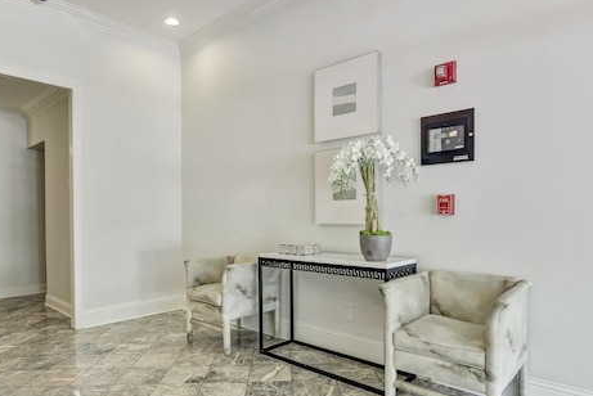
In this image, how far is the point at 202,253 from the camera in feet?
14.4

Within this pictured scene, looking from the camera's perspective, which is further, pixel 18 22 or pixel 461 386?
pixel 18 22

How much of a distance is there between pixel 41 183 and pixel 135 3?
3.72m

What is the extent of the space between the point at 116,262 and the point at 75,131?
144 cm

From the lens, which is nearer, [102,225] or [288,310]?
[288,310]

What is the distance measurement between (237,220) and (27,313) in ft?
9.73

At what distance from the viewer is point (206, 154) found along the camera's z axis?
4.40 metres

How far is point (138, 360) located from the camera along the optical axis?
2.94m

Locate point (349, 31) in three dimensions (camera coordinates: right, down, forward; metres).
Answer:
(0.43, -1.33, 3.15)

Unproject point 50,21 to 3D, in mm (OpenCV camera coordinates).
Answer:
(-2408, -1717, 3828)

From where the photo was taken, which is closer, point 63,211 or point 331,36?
point 331,36

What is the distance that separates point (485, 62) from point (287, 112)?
1.70 meters

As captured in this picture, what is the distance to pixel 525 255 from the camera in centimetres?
222

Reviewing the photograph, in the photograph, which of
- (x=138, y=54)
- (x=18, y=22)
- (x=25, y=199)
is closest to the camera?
(x=18, y=22)

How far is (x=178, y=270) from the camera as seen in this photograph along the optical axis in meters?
4.66

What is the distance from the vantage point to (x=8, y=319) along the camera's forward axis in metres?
4.22

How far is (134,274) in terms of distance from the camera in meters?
4.27

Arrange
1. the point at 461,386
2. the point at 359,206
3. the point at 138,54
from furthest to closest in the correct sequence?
1. the point at 138,54
2. the point at 359,206
3. the point at 461,386

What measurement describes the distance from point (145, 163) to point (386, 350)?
11.6 feet

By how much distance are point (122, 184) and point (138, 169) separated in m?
0.26

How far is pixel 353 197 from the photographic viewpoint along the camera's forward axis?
3.02m

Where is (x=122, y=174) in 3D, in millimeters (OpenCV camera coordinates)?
(-1955, -255, 4261)

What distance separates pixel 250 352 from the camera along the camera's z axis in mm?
3116
